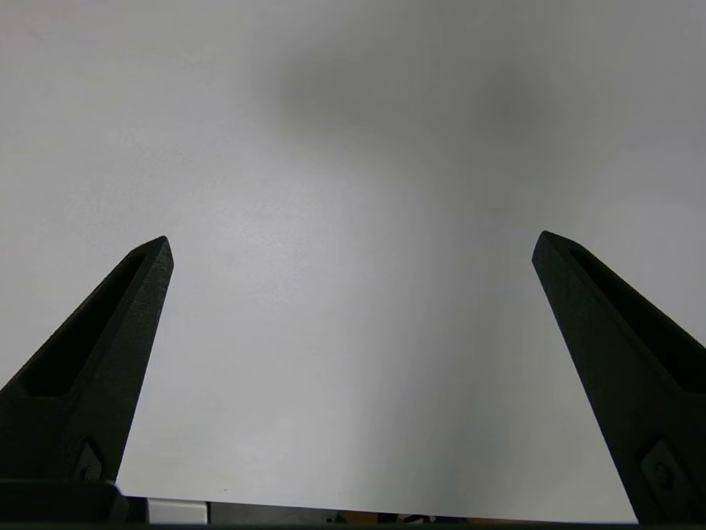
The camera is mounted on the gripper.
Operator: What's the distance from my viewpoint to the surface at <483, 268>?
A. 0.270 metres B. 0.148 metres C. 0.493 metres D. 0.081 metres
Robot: A.
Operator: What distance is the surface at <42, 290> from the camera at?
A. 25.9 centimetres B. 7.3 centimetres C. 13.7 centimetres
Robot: A.
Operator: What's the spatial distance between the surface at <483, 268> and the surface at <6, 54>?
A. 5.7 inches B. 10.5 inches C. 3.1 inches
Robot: B.
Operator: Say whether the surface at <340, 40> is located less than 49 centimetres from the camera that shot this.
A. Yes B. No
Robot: A.
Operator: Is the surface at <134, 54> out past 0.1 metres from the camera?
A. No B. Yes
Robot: B.
